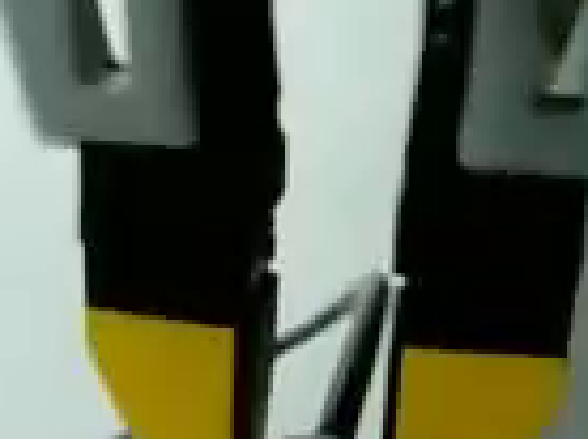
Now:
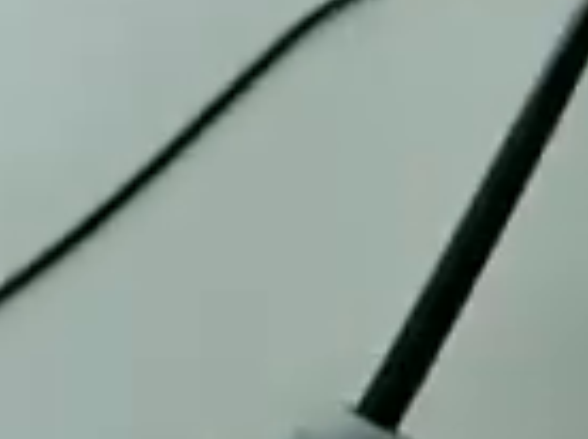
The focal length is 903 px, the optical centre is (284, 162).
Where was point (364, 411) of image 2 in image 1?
moved
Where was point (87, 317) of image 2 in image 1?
out of view
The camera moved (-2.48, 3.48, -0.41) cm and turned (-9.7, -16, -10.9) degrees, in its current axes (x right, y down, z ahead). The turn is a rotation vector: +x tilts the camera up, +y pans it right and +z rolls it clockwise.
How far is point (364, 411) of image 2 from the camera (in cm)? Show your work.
In image 1: it moved, so can't triangulate
Depth by eye ≈ 12.3 cm
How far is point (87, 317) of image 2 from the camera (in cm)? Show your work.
In image 1: out of view, so can't triangulate
Depth by eye ≈ 36.1 cm
